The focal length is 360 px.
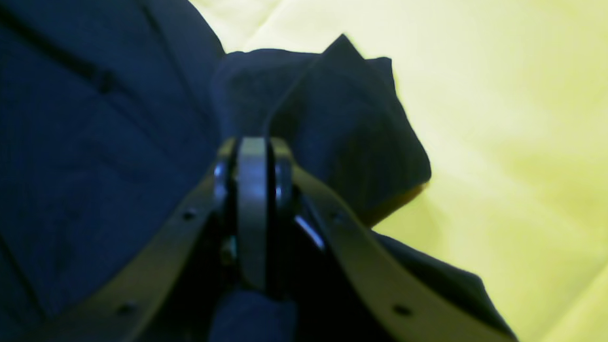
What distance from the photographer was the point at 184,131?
22.2cm

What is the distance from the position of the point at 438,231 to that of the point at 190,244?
0.18 m

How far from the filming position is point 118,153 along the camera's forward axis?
8.74 inches

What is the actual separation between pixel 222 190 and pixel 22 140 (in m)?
0.23

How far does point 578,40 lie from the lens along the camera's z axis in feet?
0.77

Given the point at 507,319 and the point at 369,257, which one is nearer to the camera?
the point at 369,257

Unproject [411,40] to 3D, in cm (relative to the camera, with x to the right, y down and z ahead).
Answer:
(6.8, -8.4, 24.3)

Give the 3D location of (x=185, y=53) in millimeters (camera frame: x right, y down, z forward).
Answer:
(-79, -79, 233)

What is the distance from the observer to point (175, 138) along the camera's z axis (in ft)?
0.73

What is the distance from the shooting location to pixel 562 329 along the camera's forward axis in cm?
20.9

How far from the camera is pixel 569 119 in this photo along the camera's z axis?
228 millimetres

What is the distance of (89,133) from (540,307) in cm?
29.0

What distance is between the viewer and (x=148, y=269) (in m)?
0.06

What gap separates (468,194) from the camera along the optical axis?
0.733ft

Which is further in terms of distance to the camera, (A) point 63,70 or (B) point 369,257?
(A) point 63,70

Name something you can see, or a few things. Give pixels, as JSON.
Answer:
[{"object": "T-shirt", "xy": [338, 114]}]

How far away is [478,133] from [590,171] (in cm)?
6.1
